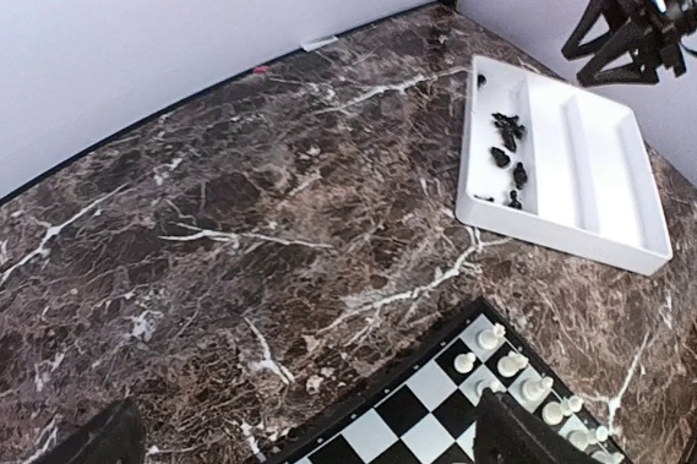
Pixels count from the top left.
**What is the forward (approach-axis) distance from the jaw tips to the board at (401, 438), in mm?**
Approximately 119 mm.

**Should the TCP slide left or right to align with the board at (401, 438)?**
It's right for the board at (401, 438).

